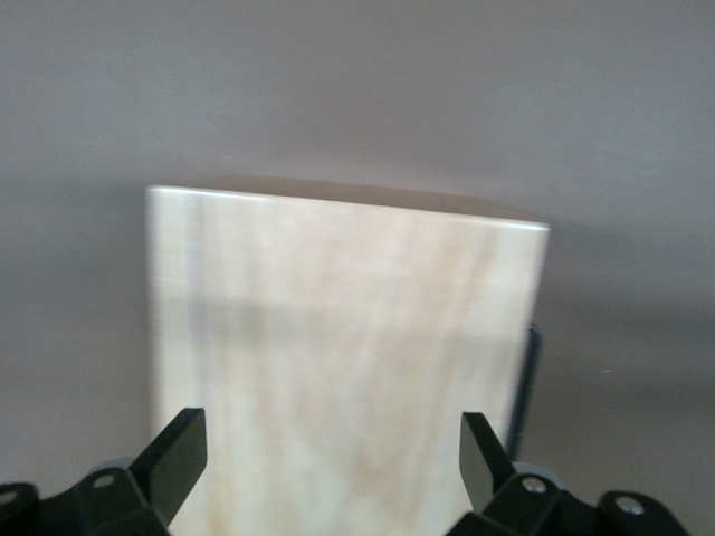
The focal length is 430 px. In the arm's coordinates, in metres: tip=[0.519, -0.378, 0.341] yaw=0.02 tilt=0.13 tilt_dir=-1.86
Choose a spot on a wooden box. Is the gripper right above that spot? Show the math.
Wooden box: pixel (345, 356)
Spot straight below the gripper: (353, 321)
Gap right in the picture ≈ -0.007 m
Gap up in the picture ≈ -0.027 m
Picture right, in the arm's axes = (cos(yaw), sin(yaw)) = (cos(0.02), sin(0.02)) = (1.000, 0.020)
Picture up, in the arm's axes = (-sin(yaw), cos(yaw)) = (-0.020, 1.000)
Move = gap right × picture right + gap up × picture up = -0.007 × (1.000, 0.020) + (-0.027) × (-0.020, 1.000) = (-0.006, -0.027) m
New position = tip + move = (0.519, -0.378) + (-0.006, -0.027) = (0.513, -0.405) m
Distance to move = √((-0.006)² + (-0.027)²) = 0.028 m
Lined up (within 0.02 m)? 0.028 ≥ 0.02, so no
